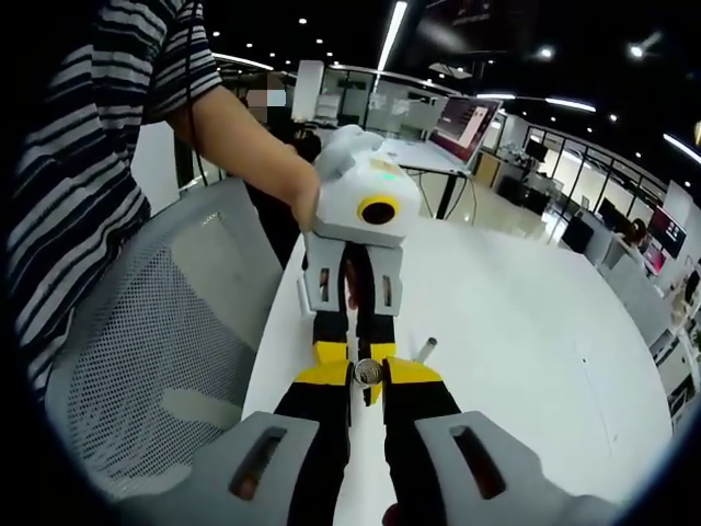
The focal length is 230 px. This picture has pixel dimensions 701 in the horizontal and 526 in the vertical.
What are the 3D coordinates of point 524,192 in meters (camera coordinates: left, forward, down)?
(-3.682, 4.102, -1.537)

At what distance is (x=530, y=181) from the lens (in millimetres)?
4041

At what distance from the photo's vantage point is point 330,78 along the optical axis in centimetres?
462.9

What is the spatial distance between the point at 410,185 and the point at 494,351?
298mm

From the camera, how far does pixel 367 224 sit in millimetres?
165

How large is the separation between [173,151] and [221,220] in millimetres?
2337

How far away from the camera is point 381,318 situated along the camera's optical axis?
0.564 feet

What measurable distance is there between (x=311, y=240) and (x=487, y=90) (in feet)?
22.613

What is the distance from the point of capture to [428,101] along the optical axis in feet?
15.304

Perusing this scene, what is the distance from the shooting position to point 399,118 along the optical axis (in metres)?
4.951

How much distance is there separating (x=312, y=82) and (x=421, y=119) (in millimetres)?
2997

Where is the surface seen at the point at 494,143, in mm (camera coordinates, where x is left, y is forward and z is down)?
(-3461, 4685, -3028)

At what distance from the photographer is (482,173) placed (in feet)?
15.232

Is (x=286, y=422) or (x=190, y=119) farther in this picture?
(x=190, y=119)

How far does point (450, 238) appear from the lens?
0.567 m

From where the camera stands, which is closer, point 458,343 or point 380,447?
point 380,447

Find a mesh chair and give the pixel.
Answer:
(165,328)

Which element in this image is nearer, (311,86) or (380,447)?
(380,447)
